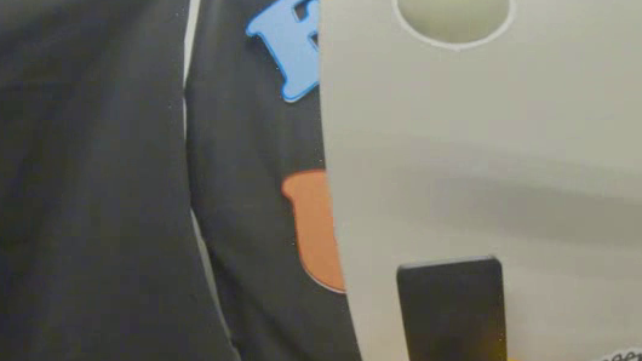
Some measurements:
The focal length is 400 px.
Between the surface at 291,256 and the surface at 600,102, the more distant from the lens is the surface at 291,256.
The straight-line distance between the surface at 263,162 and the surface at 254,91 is 8.7 inches.
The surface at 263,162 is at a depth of 40.5 inches.
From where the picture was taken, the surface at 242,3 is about 43.0 inches away.
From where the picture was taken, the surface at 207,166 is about 42.8 inches away.
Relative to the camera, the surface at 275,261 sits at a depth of 39.3 inches.
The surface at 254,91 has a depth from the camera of 41.2 inches.
